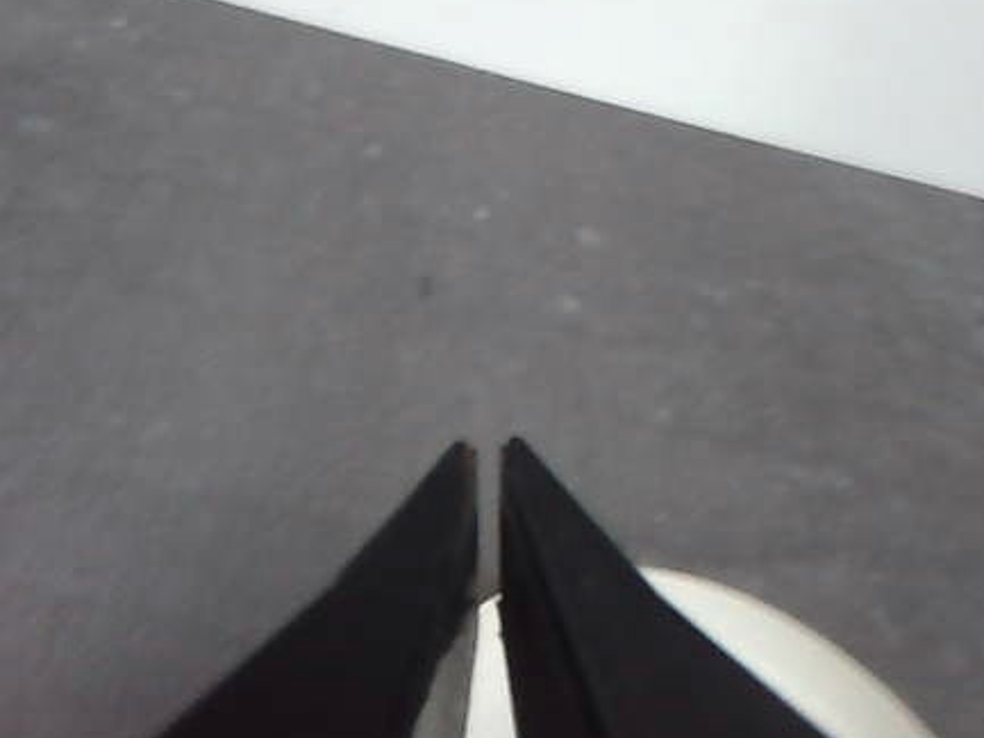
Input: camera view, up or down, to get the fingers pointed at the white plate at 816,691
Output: Down
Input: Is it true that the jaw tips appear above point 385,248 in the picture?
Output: No
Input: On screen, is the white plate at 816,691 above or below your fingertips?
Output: Below
